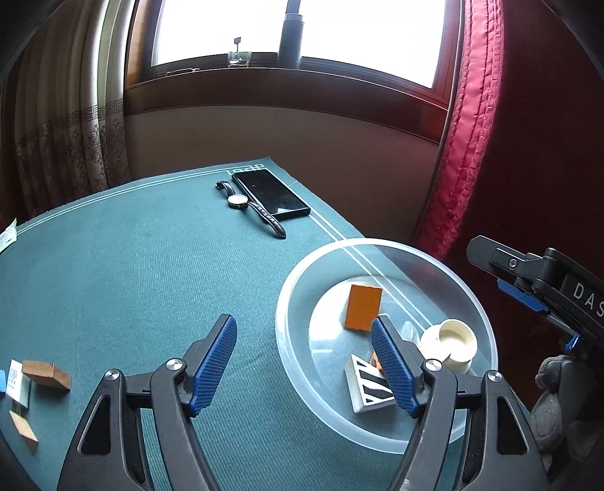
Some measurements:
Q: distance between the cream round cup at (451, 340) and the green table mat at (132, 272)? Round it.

The distance is about 0.35 meters.

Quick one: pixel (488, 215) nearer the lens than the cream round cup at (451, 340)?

no

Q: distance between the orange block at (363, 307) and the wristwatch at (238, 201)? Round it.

They're about 0.24 meters apart.

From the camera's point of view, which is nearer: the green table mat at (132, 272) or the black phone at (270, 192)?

The green table mat is the nearer one.

